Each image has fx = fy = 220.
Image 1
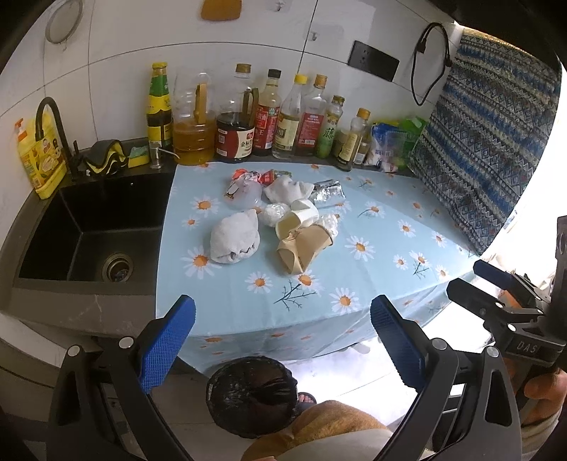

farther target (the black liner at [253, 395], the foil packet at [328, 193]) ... The black liner
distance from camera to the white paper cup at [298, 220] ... 332 millimetres
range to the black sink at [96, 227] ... 496 millimetres
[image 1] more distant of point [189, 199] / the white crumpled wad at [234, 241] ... Point [189, 199]
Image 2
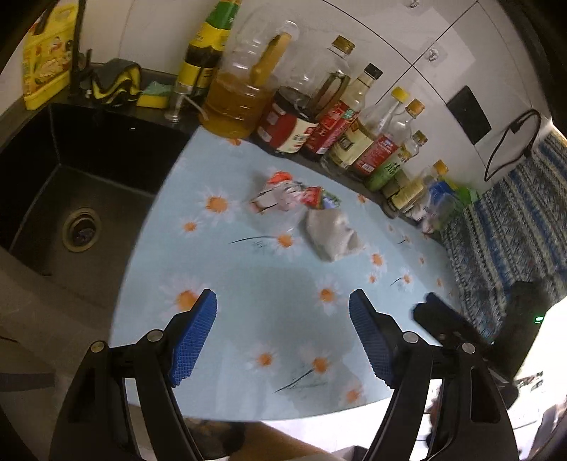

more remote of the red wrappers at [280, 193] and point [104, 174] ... Point [104, 174]
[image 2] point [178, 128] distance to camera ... 315 millimetres
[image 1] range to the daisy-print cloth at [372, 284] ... 373 millimetres
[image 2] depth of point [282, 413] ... 185 millimetres
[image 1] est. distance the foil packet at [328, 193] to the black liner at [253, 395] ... 644 millimetres
